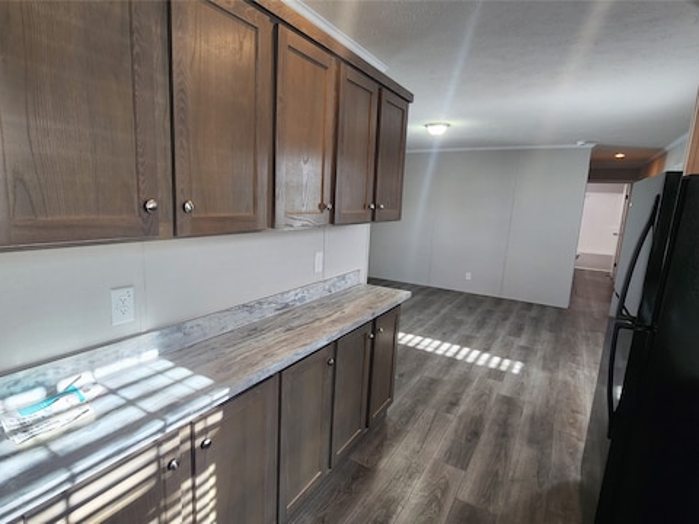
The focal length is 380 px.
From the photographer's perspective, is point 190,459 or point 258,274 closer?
point 190,459

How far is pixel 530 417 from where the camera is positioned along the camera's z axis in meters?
2.97

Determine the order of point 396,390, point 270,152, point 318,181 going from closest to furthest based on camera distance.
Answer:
point 270,152
point 318,181
point 396,390

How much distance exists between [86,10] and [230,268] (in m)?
1.09

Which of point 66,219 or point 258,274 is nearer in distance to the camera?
point 66,219

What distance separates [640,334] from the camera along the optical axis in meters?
1.63

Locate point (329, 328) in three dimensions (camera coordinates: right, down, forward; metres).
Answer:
(-0.10, 0.32, 1.84)

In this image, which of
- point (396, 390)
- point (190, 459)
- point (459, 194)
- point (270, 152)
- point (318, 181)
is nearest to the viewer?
point (190, 459)

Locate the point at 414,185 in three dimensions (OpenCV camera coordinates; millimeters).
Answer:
(1081, -1313, 6657)

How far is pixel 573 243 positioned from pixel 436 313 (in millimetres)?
2189

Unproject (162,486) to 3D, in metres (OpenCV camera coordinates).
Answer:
(-0.54, 0.64, 1.06)

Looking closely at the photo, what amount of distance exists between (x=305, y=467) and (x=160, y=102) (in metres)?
1.63

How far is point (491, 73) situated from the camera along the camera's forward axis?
258 cm

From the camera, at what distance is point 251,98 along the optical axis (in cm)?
135

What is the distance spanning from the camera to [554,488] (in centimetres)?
225

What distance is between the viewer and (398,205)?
267 centimetres

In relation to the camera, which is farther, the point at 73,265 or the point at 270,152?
the point at 270,152

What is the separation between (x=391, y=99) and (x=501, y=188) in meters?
4.16

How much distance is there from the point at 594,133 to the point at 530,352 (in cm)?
253

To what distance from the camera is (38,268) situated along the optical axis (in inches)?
41.9

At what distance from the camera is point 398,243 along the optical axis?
22.7 ft

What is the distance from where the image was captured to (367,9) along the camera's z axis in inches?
69.4

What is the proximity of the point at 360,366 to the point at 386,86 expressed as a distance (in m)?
1.61
